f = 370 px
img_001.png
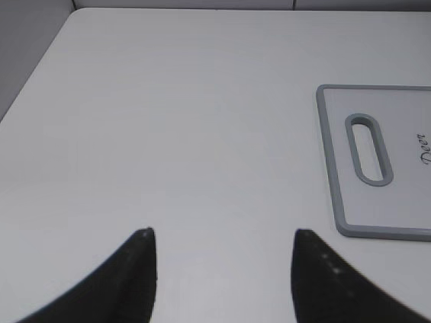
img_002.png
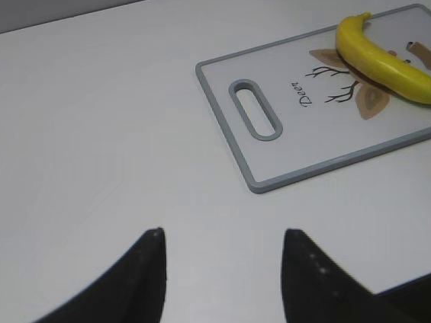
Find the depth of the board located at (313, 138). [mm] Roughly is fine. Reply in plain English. Looks like 419 millimetres.
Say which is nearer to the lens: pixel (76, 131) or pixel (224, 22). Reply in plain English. Should be pixel (76, 131).
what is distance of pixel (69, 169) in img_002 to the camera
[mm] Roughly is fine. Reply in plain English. It's roughly 420 millimetres from the lens.
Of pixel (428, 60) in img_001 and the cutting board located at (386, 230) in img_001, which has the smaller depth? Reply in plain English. The cutting board located at (386, 230) in img_001, by the look of it.
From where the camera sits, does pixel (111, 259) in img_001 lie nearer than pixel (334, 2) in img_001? yes
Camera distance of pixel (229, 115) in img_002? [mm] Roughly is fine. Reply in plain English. I'd estimate 448 millimetres.
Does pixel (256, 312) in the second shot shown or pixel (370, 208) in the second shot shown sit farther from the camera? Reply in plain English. Farther: pixel (370, 208) in the second shot shown
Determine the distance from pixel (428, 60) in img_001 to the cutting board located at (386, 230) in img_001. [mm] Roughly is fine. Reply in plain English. Best guess: 307 millimetres.
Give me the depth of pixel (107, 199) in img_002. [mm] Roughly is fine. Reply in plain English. Around 395 millimetres.
